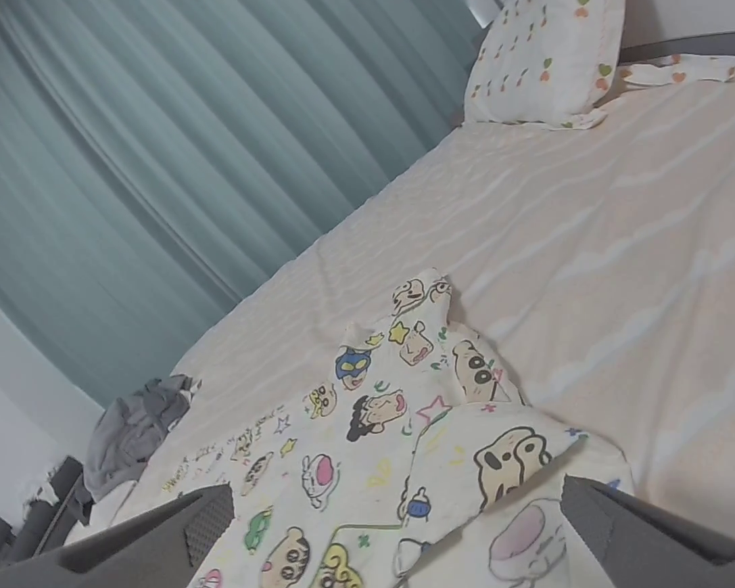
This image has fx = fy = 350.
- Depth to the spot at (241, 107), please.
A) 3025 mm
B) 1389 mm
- B
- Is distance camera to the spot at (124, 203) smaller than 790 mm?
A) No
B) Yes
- A
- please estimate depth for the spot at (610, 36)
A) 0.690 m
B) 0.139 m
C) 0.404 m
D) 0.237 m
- C
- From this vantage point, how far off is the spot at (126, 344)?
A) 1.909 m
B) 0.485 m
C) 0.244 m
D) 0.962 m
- A
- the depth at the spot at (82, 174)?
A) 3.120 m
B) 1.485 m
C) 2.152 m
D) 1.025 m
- B
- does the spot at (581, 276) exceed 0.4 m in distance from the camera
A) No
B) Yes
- A
